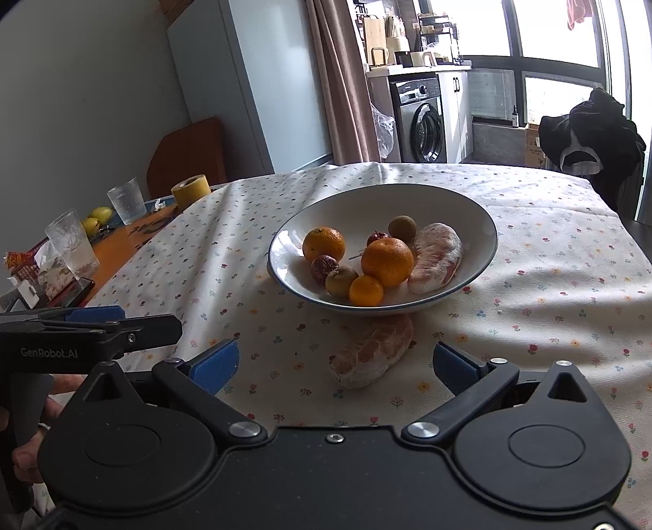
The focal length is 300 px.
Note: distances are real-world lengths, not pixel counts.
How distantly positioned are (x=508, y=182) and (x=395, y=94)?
1340 mm

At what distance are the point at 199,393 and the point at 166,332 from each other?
10.8 centimetres

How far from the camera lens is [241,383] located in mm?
209

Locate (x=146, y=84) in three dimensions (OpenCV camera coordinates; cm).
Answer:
(-86.0, -84.3, 100.0)

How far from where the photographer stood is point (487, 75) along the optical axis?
2067mm

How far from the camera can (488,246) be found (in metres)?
0.225

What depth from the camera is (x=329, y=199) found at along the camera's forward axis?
0.349 m

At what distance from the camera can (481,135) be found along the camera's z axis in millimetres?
2376

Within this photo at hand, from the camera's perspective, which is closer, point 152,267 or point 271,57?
point 152,267

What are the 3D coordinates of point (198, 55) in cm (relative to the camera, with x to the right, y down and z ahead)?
(-56.0, -87.9, 93.1)

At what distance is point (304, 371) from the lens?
209 millimetres

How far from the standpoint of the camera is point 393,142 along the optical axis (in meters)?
1.515

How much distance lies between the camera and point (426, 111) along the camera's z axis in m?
1.709

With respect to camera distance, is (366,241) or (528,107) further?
(528,107)

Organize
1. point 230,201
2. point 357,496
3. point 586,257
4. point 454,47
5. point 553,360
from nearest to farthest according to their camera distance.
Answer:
point 357,496, point 553,360, point 586,257, point 230,201, point 454,47

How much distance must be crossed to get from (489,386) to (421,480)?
0.134 feet

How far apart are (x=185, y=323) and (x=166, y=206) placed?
51.2 cm
